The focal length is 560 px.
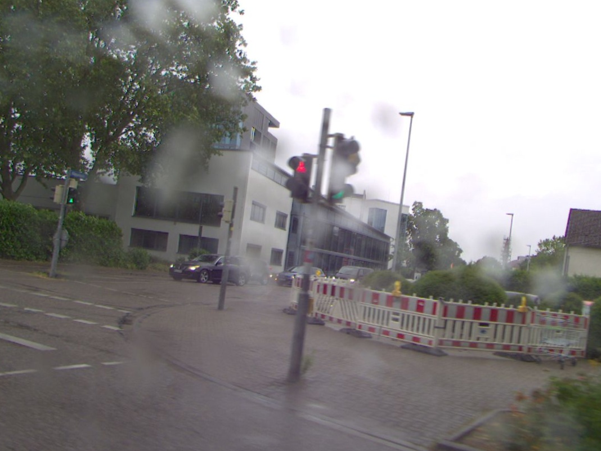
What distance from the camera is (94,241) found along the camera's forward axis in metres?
29.5

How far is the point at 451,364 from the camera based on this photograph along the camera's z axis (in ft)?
34.1

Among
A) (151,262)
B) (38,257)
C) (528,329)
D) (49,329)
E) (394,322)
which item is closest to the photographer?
(49,329)

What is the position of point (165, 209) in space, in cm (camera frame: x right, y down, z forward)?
(-1325, -142, 5550)

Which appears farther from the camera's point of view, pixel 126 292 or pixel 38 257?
pixel 38 257

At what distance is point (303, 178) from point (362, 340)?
5.53 m

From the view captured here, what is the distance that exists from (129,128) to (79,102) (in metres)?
3.06

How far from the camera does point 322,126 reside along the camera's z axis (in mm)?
7199

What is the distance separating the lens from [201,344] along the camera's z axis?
946 cm

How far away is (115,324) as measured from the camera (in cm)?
1073

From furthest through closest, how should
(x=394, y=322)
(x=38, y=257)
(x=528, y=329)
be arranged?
(x=38, y=257) → (x=394, y=322) → (x=528, y=329)

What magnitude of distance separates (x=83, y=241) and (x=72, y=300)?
1655 centimetres

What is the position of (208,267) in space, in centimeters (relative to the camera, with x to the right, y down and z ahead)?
(-434, 194, 2636)

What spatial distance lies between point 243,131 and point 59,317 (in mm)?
29295

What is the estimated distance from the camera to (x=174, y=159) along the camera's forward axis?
1279 inches

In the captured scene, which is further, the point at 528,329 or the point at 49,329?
the point at 528,329

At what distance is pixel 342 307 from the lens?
515 inches

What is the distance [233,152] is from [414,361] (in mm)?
36529

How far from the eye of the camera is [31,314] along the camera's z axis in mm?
10460

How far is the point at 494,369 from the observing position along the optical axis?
9998mm

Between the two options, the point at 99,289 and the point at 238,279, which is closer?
the point at 99,289

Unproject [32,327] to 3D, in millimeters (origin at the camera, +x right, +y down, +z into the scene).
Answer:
(-4269, 1575, 8945)

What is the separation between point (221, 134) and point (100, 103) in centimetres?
811
